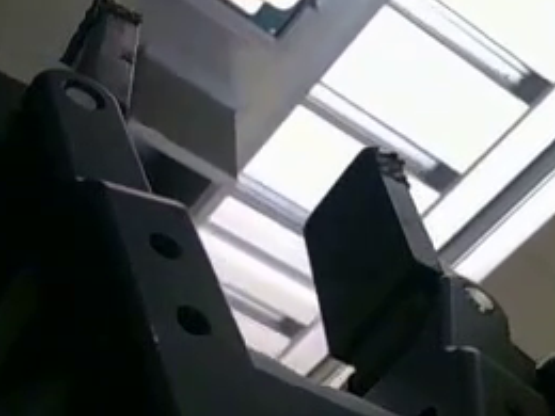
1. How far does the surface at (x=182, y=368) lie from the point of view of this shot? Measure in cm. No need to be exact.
7
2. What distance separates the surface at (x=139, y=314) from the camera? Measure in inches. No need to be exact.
3
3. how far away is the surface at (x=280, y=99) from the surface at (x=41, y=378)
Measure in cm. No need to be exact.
18
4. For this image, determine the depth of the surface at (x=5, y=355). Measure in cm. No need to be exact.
9
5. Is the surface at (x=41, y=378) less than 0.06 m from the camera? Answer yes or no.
no
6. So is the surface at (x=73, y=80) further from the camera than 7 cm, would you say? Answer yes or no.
yes
